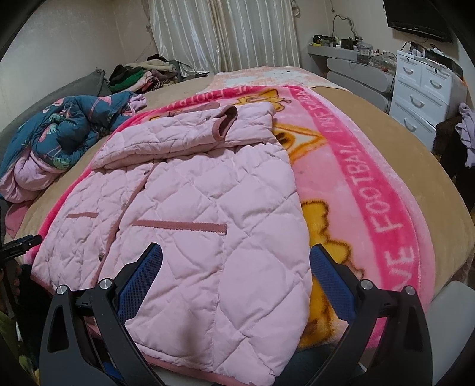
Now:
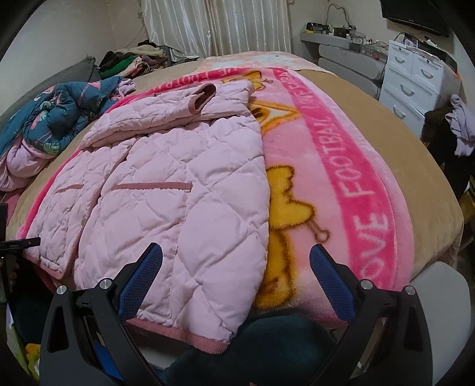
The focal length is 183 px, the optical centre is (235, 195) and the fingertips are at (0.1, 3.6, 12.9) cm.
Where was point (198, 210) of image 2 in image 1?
[238, 257]
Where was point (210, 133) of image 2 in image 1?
[238, 164]
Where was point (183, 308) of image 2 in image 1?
[227, 358]
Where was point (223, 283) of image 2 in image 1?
[273, 337]
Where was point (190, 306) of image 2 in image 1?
[235, 356]
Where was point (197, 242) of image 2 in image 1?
[242, 295]
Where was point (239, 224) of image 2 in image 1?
[284, 274]
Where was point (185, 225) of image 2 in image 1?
[224, 274]
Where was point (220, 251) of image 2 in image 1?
[268, 305]
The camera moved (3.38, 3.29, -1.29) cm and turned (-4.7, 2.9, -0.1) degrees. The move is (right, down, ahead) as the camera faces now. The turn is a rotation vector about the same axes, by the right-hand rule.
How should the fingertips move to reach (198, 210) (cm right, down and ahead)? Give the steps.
In image 1: (238, 257)
Lens distortion: small
Without the rotation = (238, 257) rotated by (4.7, -2.9, 0.1) degrees = (229, 241)
Parallax in x = 229 - 198 = 31 px
Pixels from centre = 229 - 235 = -6 px
Depth = (focal length * move right - pixels from centre * move ahead) / parallax = (183 * 3.38 - (-6) * (-1.29)) / 31 = (618.54 - 7.74) / 31 = 610.8 / 31 = 19.7 cm
Right of the camera = (x - centre x) * depth / focal length = (198 - 235) * 19.7 / 183 = -4.0 cm
Down from the camera = (y - centre y) * depth / focal length = (210 - 195) * 19.7 / 183 = 1.6 cm
From the fingertips = (right, down, depth) - fingertips = (-4.0, 1.6, 19.7) - (0.1, 3.6, 12.9) = (-4.1, -2.0, 6.8) cm
Would the fingertips close on that exact spot? no
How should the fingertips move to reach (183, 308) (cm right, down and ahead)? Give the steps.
In image 1: (227, 358)
Lens distortion: too large to triangulate
Depth ~ 13.5 cm
Right of the camera ~ -4.7 cm
Down from the camera ~ 10.1 cm
From the fingertips = (right, down, depth) - fingertips = (-4.7, 10.1, 13.5) - (0.1, 3.6, 12.9) = (-4.8, 6.5, 0.6) cm
Would the fingertips close on that exact spot? no
